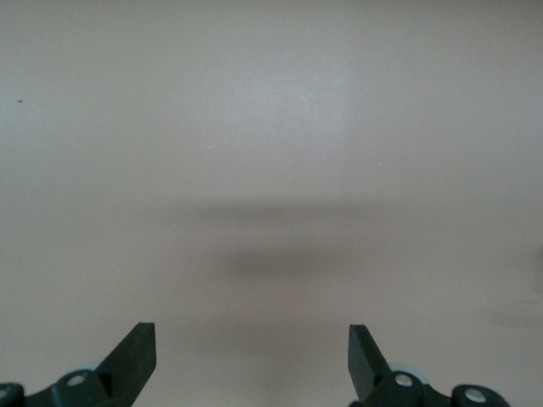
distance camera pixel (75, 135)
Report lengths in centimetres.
Pixel (75, 135) sits about 53.2 cm away.
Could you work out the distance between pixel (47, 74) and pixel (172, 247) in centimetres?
About 33.7 cm apart.
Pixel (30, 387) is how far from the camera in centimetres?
Pixel (30, 387) sits about 62.9 cm away.
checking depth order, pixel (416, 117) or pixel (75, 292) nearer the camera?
Looks like pixel (416, 117).
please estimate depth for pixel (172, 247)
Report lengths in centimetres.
I'd estimate 56.6 cm.
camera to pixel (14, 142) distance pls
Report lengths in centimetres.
Around 53.8 cm.
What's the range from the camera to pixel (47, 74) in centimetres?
Roughly 51.4 cm from the viewpoint.
